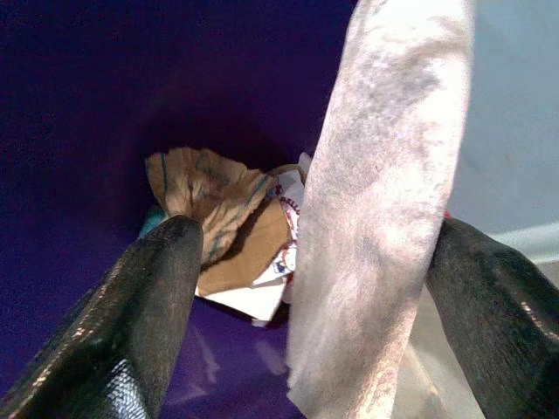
Between the spot at (521, 164) and the spot at (397, 314), what's the distance? I need it in m. Format: JSON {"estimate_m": 0.210}
I'm wondering how far the spot at (470, 278) is from the spot at (155, 307). I need it in m. Format: JSON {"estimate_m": 0.066}
From where this photo was taken, how far away is the spot at (521, 164)? I need it in m. Format: JSON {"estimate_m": 0.242}
Need depth of the spot at (326, 362) from the camera. I need it in m. Format: JSON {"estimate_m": 0.111}
What depth would a depth sensor at the camera report for the spot at (470, 278)? I need it in m. Format: JSON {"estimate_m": 0.076}
Depth reading at the spot at (397, 314)? I need it in m. Format: JSON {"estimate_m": 0.094}
Work out which of the spot at (155, 307) and the spot at (387, 307) is closer to the camera. Format: JSON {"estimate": "spot at (155, 307)"}
